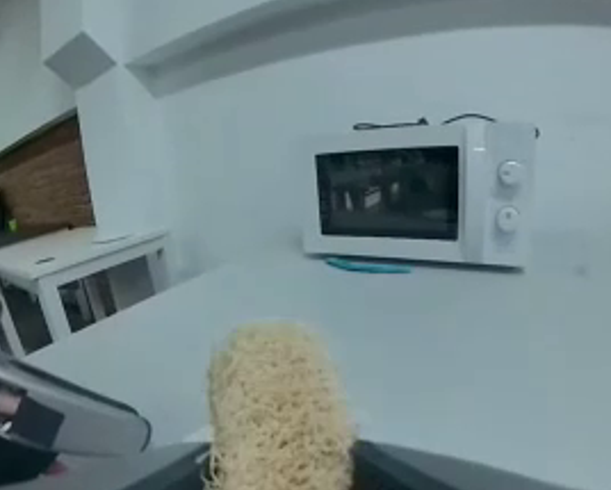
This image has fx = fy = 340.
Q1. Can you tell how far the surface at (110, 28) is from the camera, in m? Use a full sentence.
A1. The surface at (110, 28) has a depth from the camera of 1.238 m.

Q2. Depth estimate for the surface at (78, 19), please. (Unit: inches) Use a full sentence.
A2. The surface at (78, 19) sits 44.8 in from the camera.

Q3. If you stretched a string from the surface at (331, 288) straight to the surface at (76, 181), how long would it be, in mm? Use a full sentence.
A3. The segment joining the surface at (331, 288) and the surface at (76, 181) has a length of 2076 mm.

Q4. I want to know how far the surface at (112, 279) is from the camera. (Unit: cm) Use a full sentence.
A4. The distance from the camera to the surface at (112, 279) is 165.3 cm.

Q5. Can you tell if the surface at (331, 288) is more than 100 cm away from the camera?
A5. no

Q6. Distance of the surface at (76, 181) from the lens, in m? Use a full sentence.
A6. In camera coordinates, the surface at (76, 181) has a depth of 1.917 m.

